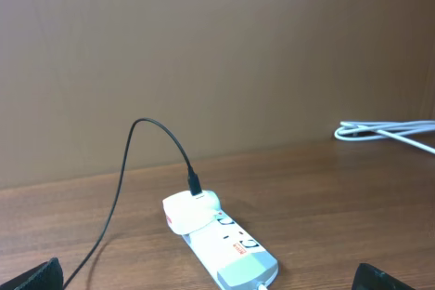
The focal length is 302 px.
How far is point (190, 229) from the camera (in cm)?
37.0
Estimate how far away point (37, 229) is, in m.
0.480
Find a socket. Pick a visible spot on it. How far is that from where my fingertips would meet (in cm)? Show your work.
Where the fingertips would meet: at (206, 277), depth ≈ 9.5 cm
Socket: at (229, 251), depth ≈ 33.7 cm
Forward = object depth - fingertip depth = 33.7 - 9.5 = 24.2 cm
Right of the fingertips ≈ 2.5 cm
Down from the fingertips ≈ 6.0 cm
Distance = sqrt(forward^2 + right^2 + down^2) = sqrt(24.2^2 + 2.5^2 + 6.0^2) = 25.1 cm
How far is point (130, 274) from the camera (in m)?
0.360
